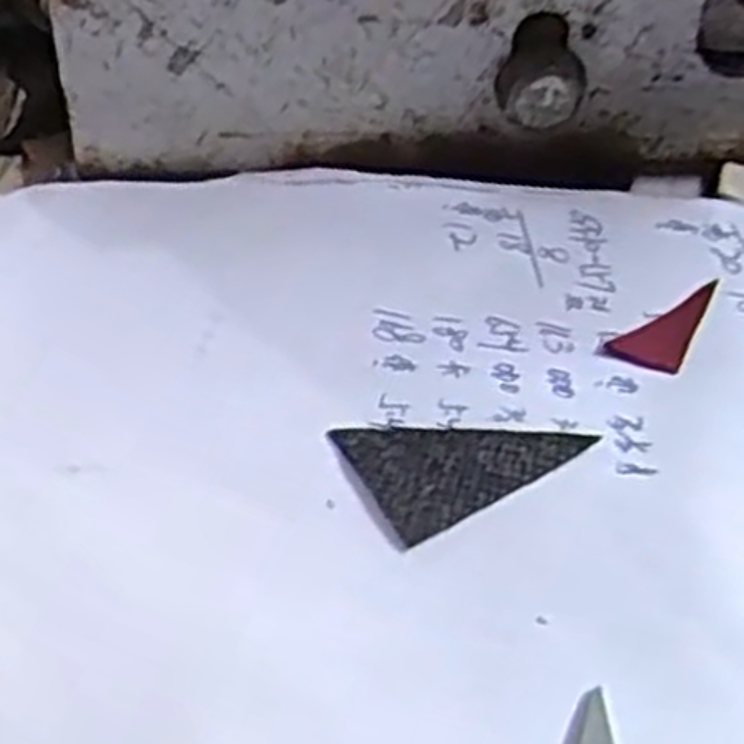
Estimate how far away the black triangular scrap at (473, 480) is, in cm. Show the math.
Endpoints: (328, 437), (599, 437)
True size ~ 4.1 cm
Apparent size = 599 - 328 = 271 px
Focal length ~ 1230 px
Depth = focal length * true size / apparent size = 1230 * 4.1 / 271 = 18.6 cm
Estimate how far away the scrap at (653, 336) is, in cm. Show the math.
Endpoints: (601, 351), (717, 283)
True size ~ 2.2 cm
Apparent size = sqrt((717 - 601)**2 + (351 - 283)**2) = 134 px
Depth = focal length * true size / apparent size = 1230 * 2.2 / 134 = 20.2 cm
